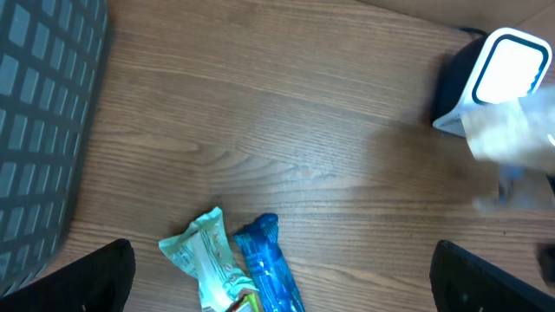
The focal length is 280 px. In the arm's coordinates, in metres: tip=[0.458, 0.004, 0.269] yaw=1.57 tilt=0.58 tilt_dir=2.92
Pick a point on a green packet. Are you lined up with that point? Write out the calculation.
Green packet: at (197, 250)
Where the gripper would land: (247, 204)
Offset right in the picture ≈ -0.057 m
Offset up in the picture ≈ -0.047 m
Picture right, in the arm's axes = (cos(yaw), sin(yaw)) = (cos(1.57), sin(1.57)) = (0.001, 1.000)
Picture up, in the arm's axes = (-sin(yaw), cos(yaw)) = (-1.000, 0.001)
Move = offset right × picture right + offset up × picture up = -0.057 × (0.001, 1.000) + (-0.047) × (-1.000, 0.001) = (0.047, -0.057) m
Target = tip + move = (0.458, 0.004) + (0.047, -0.057) = (0.505, -0.053) m
Length of the move = √(0.047² + (-0.057)²) = 0.074 m
Lined up (within 0.02 m)? 0.074 ≥ 0.02, so no
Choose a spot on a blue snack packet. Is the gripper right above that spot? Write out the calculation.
Blue snack packet: at (255, 238)
Where the gripper would land: (247, 204)
Offset right in the picture ≈ 0.008 m
Offset up in the picture ≈ -0.038 m
Picture right, in the arm's axes = (cos(yaw), sin(yaw)) = (cos(1.57), sin(1.57)) = (0.001, 1.000)
Picture up, in the arm's axes = (-sin(yaw), cos(yaw)) = (-1.000, 0.001)
Move = offset right × picture right + offset up × picture up = 0.008 × (0.001, 1.000) + (-0.038) × (-1.000, 0.001) = (0.038, 0.008) m
Target = tip + move = (0.458, 0.004) + (0.038, 0.008) = (0.496, 0.012) m
Length of the move = √(0.038² + 0.008²) = 0.039 m
Lined up (within 0.02 m)? 0.039 ≥ 0.02, so no
